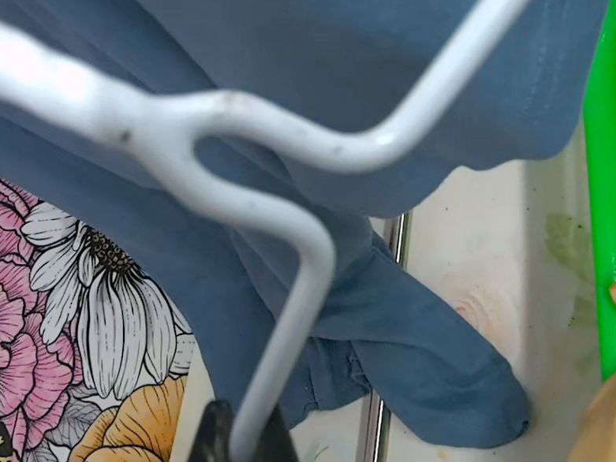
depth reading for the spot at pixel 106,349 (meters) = 0.58
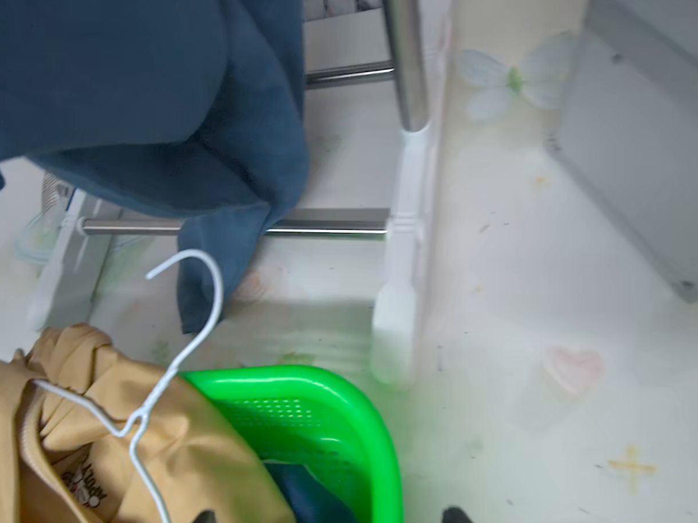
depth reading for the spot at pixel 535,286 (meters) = 0.31
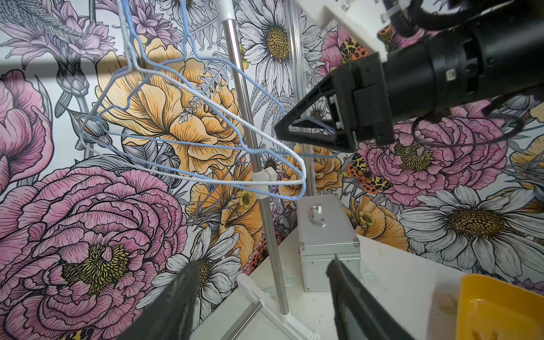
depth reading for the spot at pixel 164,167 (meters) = 0.45
